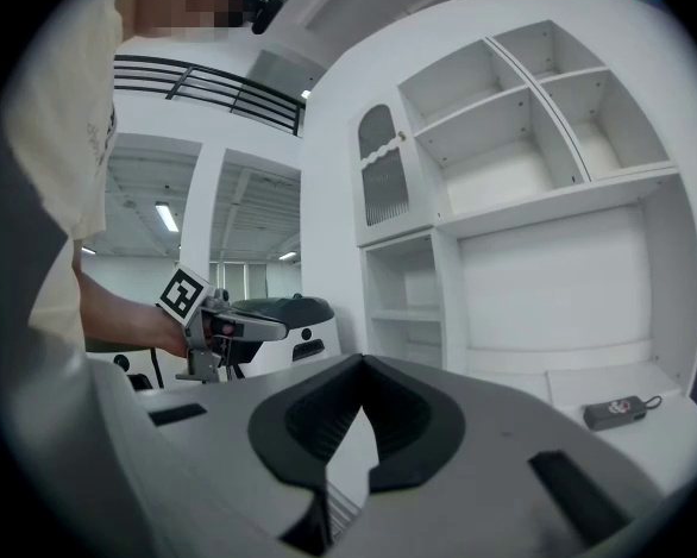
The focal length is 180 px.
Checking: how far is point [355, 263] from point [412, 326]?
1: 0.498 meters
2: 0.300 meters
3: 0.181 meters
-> 1
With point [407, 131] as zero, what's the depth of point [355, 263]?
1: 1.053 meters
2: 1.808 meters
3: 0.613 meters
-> 3
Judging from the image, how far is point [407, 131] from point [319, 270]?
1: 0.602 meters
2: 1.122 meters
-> 2
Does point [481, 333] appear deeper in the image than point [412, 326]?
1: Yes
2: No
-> 2
